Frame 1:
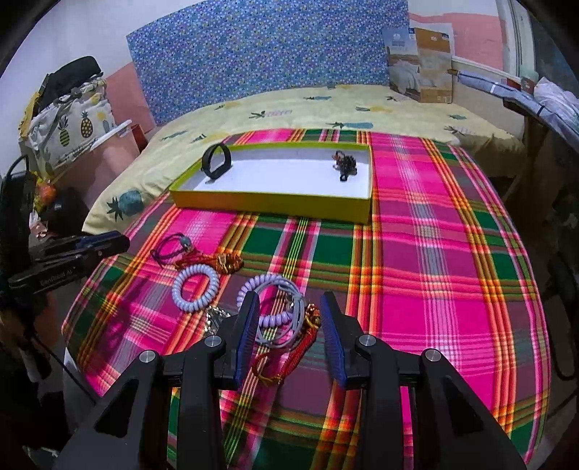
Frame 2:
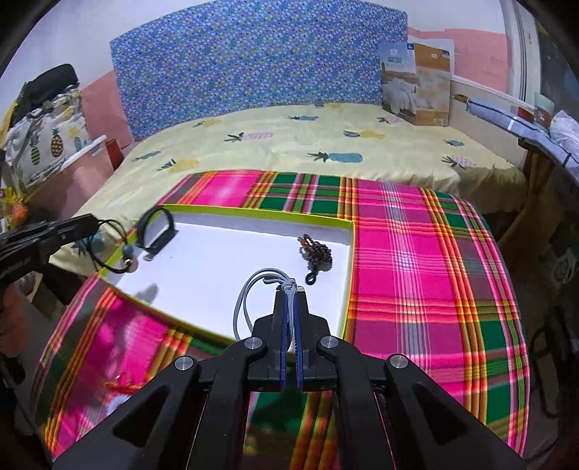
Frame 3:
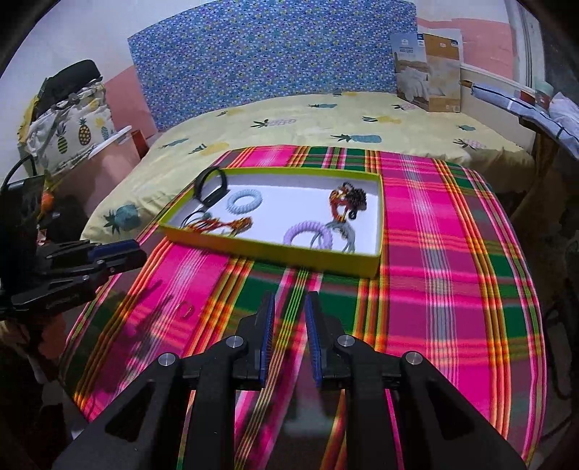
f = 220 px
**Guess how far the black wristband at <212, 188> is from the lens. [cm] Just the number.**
36.9

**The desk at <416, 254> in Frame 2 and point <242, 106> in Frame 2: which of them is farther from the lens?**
point <242, 106> in Frame 2

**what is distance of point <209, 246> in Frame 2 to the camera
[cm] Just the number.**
26.9

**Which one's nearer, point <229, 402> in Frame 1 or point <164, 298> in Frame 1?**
point <229, 402> in Frame 1

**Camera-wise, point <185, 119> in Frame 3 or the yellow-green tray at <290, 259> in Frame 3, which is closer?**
yellow-green tray at <290, 259> in Frame 3

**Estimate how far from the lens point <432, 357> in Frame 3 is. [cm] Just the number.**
14.0

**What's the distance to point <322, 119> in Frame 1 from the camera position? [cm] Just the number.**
75.3

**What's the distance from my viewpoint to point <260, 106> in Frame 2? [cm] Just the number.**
119.7

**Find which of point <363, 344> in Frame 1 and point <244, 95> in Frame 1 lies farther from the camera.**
point <244, 95> in Frame 1

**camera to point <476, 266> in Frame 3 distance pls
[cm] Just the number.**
18.8

